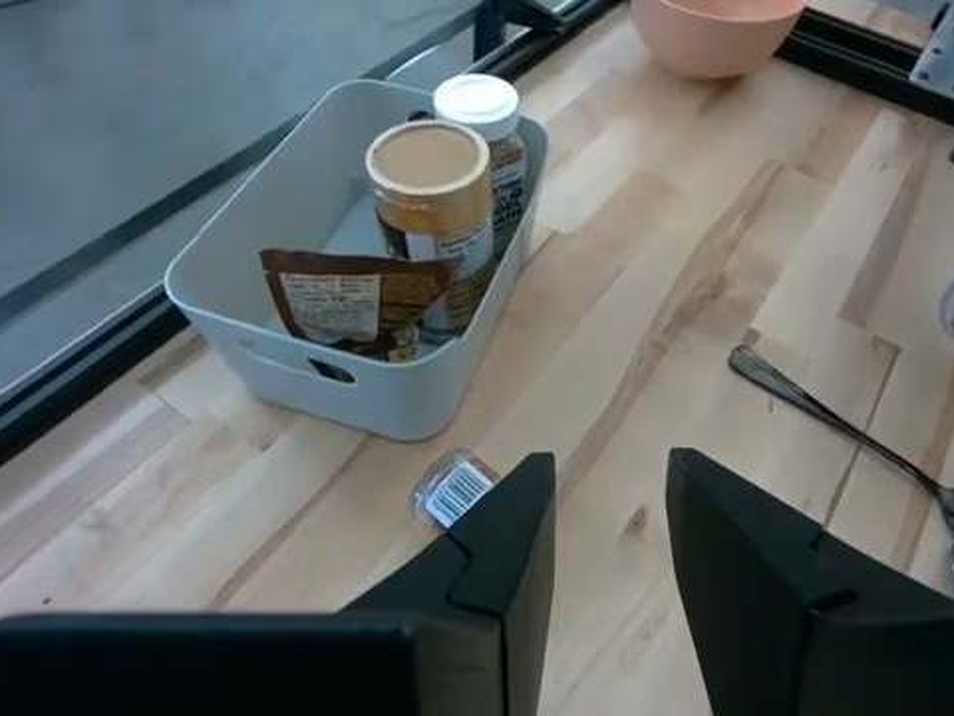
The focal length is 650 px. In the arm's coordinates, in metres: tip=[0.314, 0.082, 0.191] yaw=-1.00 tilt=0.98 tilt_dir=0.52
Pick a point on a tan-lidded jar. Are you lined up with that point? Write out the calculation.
Tan-lidded jar: at (426, 156)
Where the gripper would land if lowered vertically: (544, 691)
Error right in the picture ≈ -0.065 m
Error up in the picture ≈ 0.209 m
Picture right, in the arm's axes = (cos(yaw), sin(yaw)) = (cos(-1.00), sin(-1.00)) = (0.540, -0.841)
Picture up, in the arm's axes = (-sin(yaw), cos(yaw)) = (0.841, 0.540)
Move = error right * picture right + error up * picture up = -0.065 * (0.540, -0.841) + 0.209 * (0.841, 0.540) = (0.141, 0.168) m
Target = tip + move = (0.314, 0.082) + (0.141, 0.168) = (0.455, 0.250) m
Distance to move = sqrt(0.141^2 + 0.168^2) = 0.219 m
Lined up (within 0.02 m)? 0.219 >= 0.02, so no
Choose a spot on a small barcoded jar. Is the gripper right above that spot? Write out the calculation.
Small barcoded jar: at (462, 478)
Where the gripper would land if lowered vertically: (544, 691)
Error right in the picture ≈ -0.040 m
Error up in the picture ≈ 0.079 m
Picture right, in the arm's axes = (cos(yaw), sin(yaw)) = (cos(-1.00), sin(-1.00)) = (0.540, -0.841)
Picture up, in the arm's axes = (-sin(yaw), cos(yaw)) = (0.841, 0.540)
Move = error right * picture right + error up * picture up = -0.040 * (0.540, -0.841) + 0.079 * (0.841, 0.540) = (0.045, 0.076) m
Target = tip + move = (0.314, 0.082) + (0.045, 0.076) = (0.359, 0.158) m
Distance to move = sqrt(0.045^2 + 0.076^2) = 0.088 m
Lined up (within 0.02 m)? 0.088 >= 0.02, so no
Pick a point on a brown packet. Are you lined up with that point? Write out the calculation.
Brown packet: at (352, 299)
Where the gripper would land if lowered vertically: (544, 691)
Error right in the picture ≈ -0.091 m
Error up in the picture ≈ 0.141 m
Picture right, in the arm's axes = (cos(yaw), sin(yaw)) = (cos(-1.00), sin(-1.00)) = (0.540, -0.841)
Picture up, in the arm's axes = (-sin(yaw), cos(yaw)) = (0.841, 0.540)
Move = error right * picture right + error up * picture up = -0.091 * (0.540, -0.841) + 0.141 * (0.841, 0.540) = (0.069, 0.153) m
Target = tip + move = (0.314, 0.082) + (0.069, 0.153) = (0.383, 0.235) m
Distance to move = sqrt(0.069^2 + 0.153^2) = 0.168 m
Lined up (within 0.02 m)? 0.168 >= 0.02, so no
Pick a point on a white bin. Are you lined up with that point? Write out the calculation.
White bin: at (299, 207)
Where the gripper would land if lowered vertically: (544, 691)
Error right in the picture ≈ -0.150 m
Error up in the picture ≈ 0.249 m
Picture right, in the arm's axes = (cos(yaw), sin(yaw)) = (cos(-1.00), sin(-1.00)) = (0.540, -0.841)
Picture up, in the arm's axes = (-sin(yaw), cos(yaw)) = (0.841, 0.540)
Move = error right * picture right + error up * picture up = -0.150 * (0.540, -0.841) + 0.249 * (0.841, 0.540) = (0.128, 0.261) m
Target = tip + move = (0.314, 0.082) + (0.128, 0.261) = (0.442, 0.343) m
Distance to move = sqrt(0.128^2 + 0.261^2) = 0.291 m
Lined up (within 0.02 m)? 0.291 >= 0.02, so no
